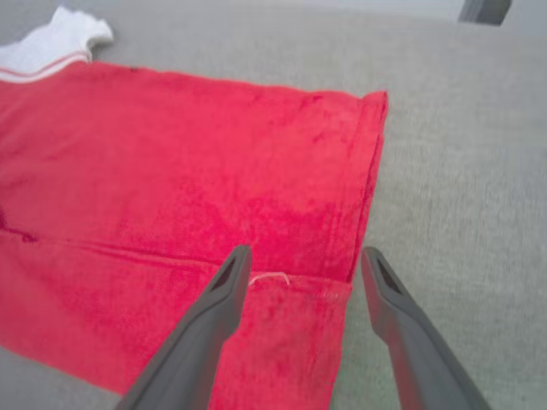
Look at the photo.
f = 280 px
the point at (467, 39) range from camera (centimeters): 23.9
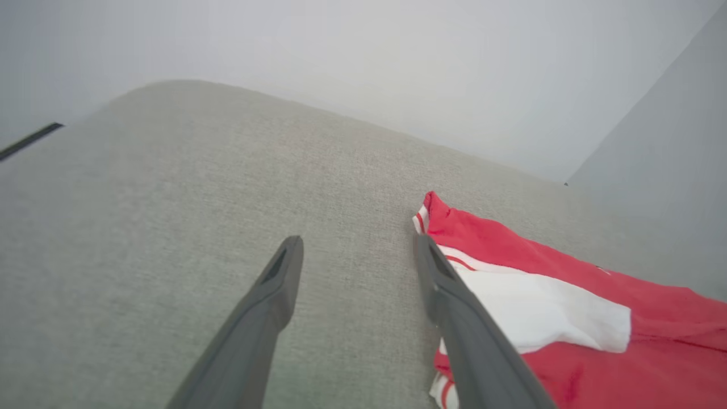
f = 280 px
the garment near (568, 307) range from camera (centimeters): 18.1
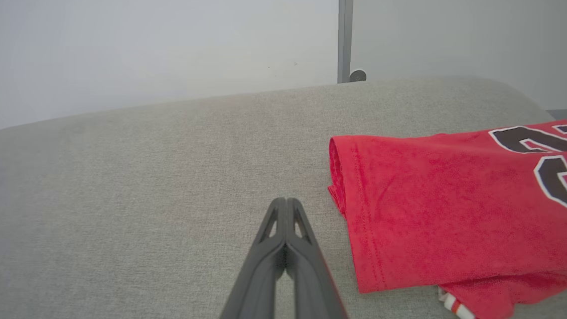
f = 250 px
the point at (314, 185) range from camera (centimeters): 24.2
